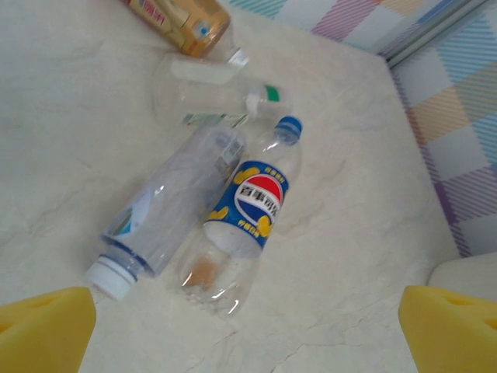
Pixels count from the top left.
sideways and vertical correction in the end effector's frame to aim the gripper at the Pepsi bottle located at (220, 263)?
0.024 m left and 0.125 m down
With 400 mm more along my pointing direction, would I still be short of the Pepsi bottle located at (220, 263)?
no
